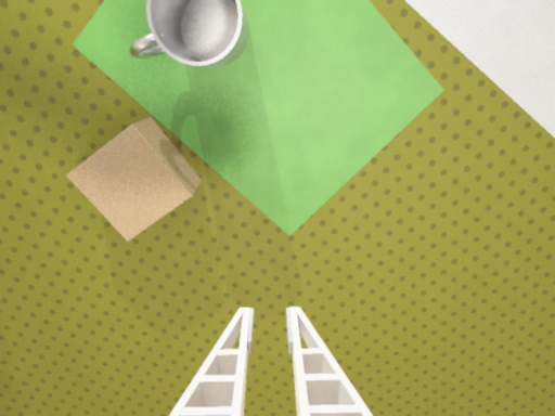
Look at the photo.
### Camera distance of the surface at (328, 80)? Reply in plain English.
Looks like 16.7in.

### Find out if the box located at (136, 178) is farther than 7in from the camera
Write 1 for yes and 0 for no.
1

### distance from camera to the mug located at (194, 31)? Reply in plain English.
Close to 15.7in.

### Straight-line distance, the mug located at (194, 31) to the box located at (136, 178)? Reply in plain English.
Looks like 6.6in.

### Distance of the surface at (82, 333) from the lens? Reply in plain English.
The camera is 21.0in from the surface at (82, 333).

